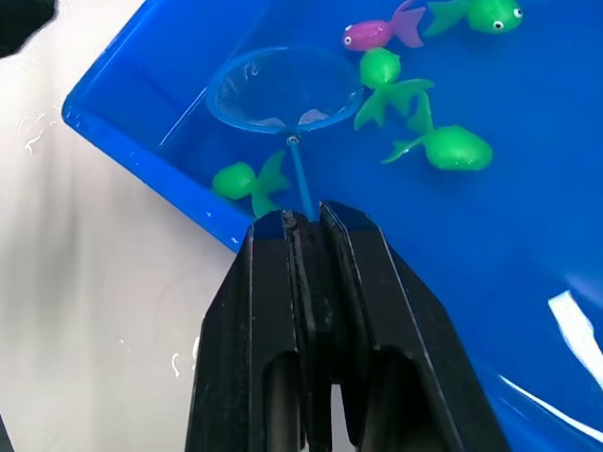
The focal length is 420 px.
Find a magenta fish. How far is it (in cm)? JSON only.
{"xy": [383, 31], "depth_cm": 19.7}
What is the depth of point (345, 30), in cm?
21.1
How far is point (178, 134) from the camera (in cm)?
22.8
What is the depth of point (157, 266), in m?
0.223
